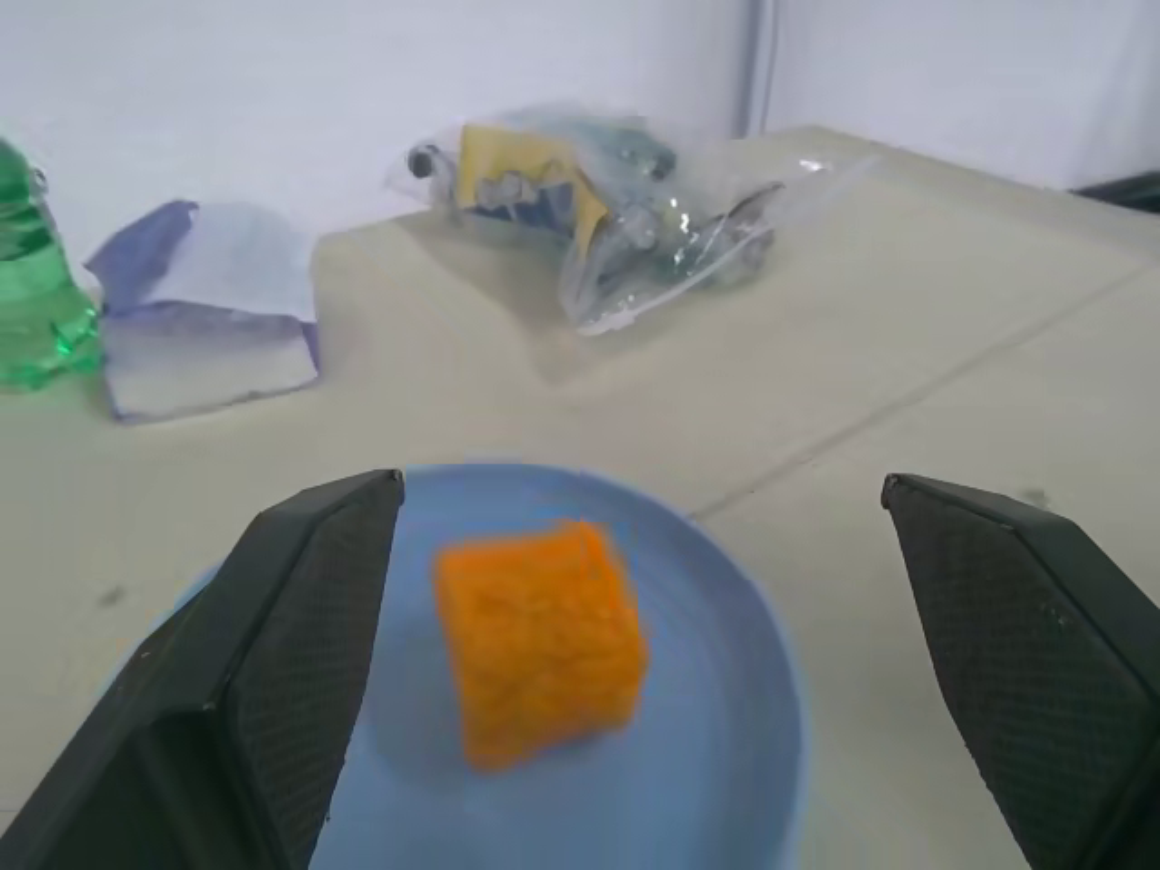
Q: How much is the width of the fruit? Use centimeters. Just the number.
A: 5.1
